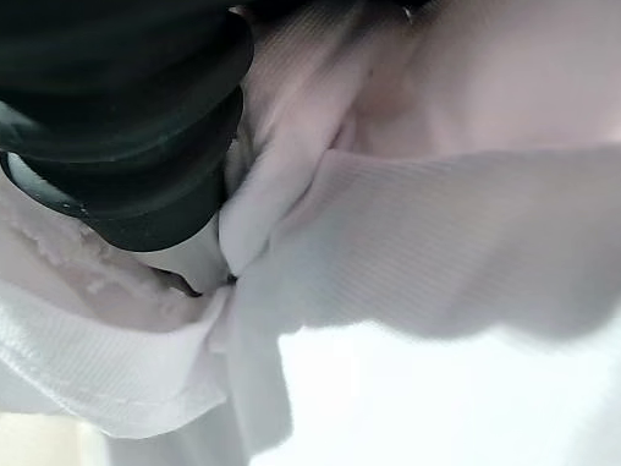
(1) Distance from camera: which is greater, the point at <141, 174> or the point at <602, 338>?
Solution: point at <602, 338>
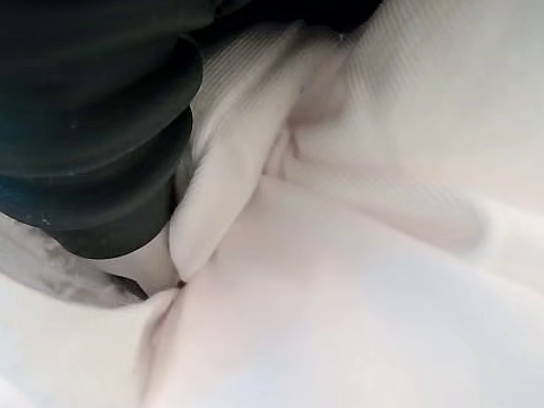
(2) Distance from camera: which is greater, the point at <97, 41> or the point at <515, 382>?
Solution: point at <515, 382>
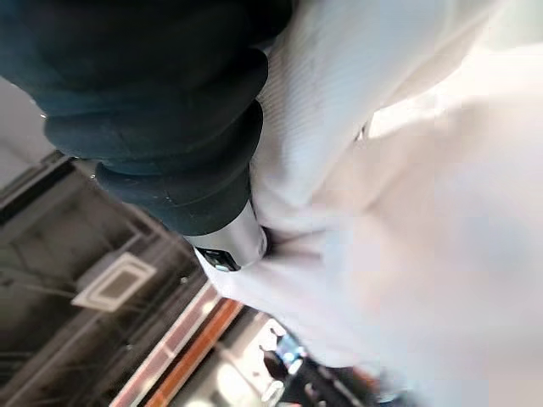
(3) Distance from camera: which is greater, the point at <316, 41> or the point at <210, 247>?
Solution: point at <210, 247>
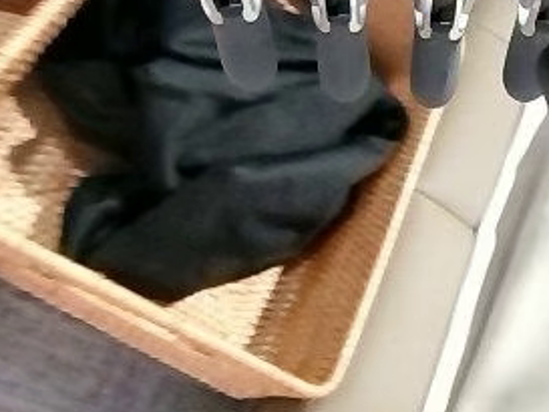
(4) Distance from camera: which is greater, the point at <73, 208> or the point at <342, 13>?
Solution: point at <73, 208>
